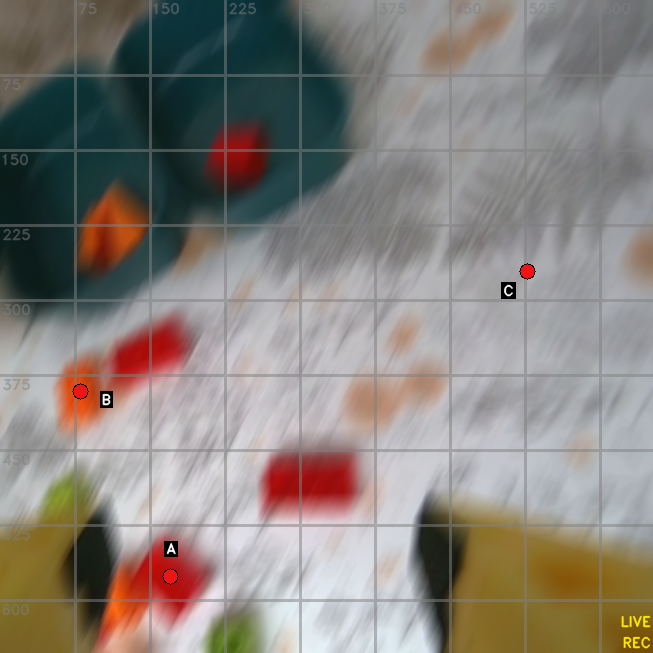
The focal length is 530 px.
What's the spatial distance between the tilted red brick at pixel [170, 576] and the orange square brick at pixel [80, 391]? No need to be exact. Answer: Roughly 17 cm
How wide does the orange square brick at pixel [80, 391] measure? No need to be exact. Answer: Roughly 4 cm
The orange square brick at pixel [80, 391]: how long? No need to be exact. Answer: Roughly 5 cm
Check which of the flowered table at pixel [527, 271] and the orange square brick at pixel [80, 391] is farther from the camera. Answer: The orange square brick
